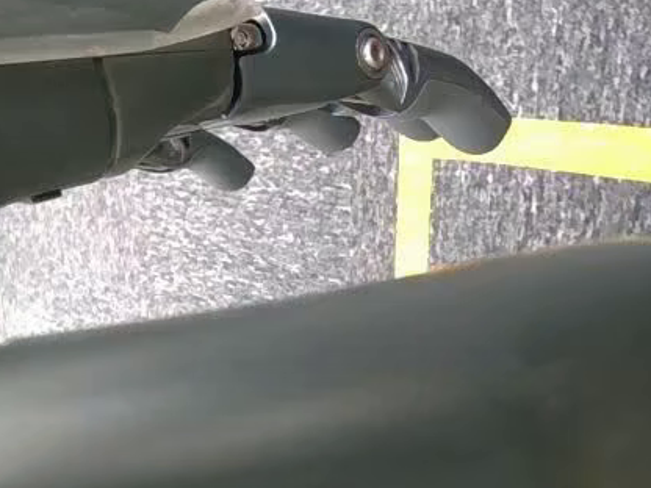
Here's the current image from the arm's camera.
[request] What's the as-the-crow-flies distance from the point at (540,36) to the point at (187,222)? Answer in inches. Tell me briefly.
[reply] The Euclidean distance from the point at (540,36) to the point at (187,222) measures 25 inches.
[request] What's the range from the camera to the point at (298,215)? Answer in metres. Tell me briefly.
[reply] The distance from the camera to the point at (298,215) is 0.91 metres.
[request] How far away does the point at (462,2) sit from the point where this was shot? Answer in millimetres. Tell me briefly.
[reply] Measured from the camera, the point at (462,2) is 695 millimetres away.
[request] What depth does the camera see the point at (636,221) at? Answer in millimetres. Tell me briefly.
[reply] The point at (636,221) appears at a camera distance of 605 millimetres.
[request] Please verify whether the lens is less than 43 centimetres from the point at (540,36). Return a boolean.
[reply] False
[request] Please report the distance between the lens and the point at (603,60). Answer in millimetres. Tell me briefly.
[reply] The point at (603,60) sits 606 millimetres from the camera.
